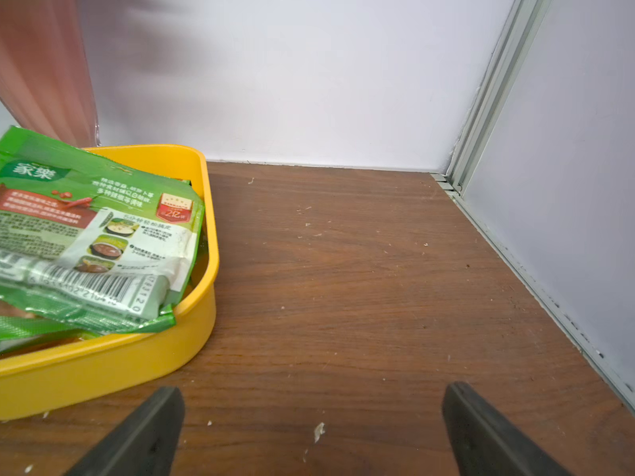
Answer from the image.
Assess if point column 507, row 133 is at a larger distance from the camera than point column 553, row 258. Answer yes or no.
Yes.

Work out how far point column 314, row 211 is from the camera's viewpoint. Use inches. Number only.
14.4

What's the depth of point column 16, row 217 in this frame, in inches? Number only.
6.2

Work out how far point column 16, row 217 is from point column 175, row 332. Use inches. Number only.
4.8

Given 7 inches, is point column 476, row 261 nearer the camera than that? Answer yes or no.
No.

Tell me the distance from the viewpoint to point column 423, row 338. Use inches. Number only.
9.2

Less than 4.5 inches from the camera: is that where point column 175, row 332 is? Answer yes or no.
No.

